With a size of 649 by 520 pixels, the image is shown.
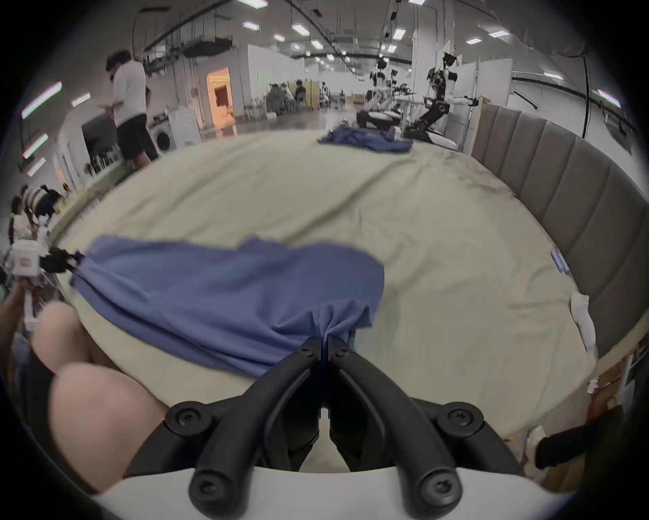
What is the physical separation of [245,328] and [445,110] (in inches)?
112.29

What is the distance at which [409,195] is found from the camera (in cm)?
37.0

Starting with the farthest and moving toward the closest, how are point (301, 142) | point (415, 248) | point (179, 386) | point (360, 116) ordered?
point (360, 116) → point (301, 142) → point (415, 248) → point (179, 386)

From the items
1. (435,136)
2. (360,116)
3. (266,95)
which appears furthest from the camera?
(266,95)

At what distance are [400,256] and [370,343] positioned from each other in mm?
131

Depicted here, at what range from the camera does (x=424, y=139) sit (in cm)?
183.7

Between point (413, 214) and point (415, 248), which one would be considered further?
point (413, 214)

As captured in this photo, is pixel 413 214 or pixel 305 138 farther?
pixel 305 138

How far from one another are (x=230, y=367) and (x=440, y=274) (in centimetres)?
27.0

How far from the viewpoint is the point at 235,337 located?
0.493 feet

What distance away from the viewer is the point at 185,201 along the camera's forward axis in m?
0.358

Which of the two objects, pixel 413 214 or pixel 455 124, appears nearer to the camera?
pixel 413 214

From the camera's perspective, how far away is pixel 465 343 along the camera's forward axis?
164 millimetres

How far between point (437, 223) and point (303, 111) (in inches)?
287.59

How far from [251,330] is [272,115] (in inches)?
267.45

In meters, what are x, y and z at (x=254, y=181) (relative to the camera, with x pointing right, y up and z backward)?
(-0.164, 0.185, -0.407)

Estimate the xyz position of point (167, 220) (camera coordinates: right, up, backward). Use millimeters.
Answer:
(-329, 84, -309)

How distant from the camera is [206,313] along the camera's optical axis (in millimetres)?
158

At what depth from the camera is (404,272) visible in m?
0.232

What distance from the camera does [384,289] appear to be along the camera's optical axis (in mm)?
216

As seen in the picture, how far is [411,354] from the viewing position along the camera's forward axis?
16.4 centimetres

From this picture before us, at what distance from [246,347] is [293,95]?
745.6 centimetres

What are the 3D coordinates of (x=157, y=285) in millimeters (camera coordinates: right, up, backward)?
(-209, -31, -181)
